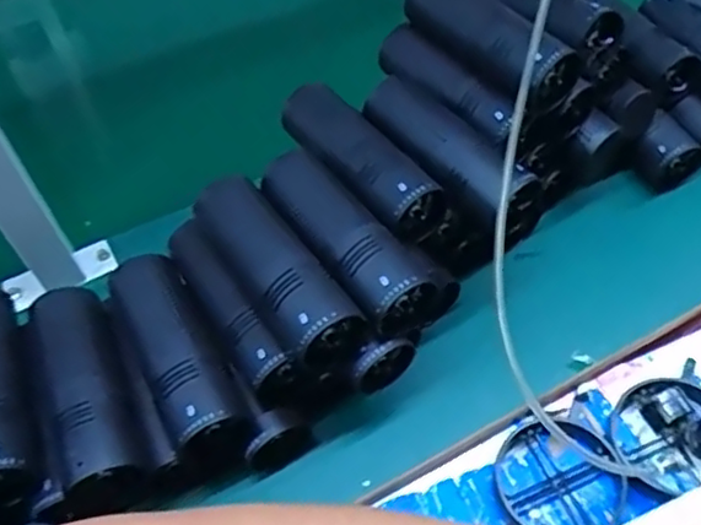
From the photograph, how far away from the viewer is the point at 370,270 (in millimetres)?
507

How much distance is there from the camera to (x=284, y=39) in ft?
3.00

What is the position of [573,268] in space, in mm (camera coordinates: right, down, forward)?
(213, 5, 686)

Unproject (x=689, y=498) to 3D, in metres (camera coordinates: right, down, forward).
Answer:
(0.198, 0.138, 0.418)

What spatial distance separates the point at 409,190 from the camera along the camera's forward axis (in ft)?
1.78

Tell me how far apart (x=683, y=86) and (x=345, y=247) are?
43.4cm

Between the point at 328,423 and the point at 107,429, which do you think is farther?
the point at 328,423

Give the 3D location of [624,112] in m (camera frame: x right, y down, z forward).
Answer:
(0.256, -0.141, 0.672)

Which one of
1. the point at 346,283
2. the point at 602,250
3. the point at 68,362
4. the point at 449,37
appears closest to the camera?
the point at 346,283

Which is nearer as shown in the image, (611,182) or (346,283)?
(346,283)

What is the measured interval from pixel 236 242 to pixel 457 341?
22.0 cm

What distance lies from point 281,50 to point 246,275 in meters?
0.47

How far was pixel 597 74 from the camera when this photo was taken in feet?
2.10

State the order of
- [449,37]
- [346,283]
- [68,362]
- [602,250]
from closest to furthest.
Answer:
1. [346,283]
2. [68,362]
3. [449,37]
4. [602,250]

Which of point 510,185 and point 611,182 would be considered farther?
point 611,182

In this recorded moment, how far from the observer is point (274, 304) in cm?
50.4

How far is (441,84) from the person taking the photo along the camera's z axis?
609 millimetres

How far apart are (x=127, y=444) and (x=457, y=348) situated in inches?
11.07

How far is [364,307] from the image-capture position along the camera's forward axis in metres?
0.50

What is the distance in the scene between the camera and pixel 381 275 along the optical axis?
503 millimetres

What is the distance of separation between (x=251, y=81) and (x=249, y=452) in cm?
51.0

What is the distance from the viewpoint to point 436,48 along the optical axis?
62.6 cm

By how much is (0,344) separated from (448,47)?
42.7 centimetres
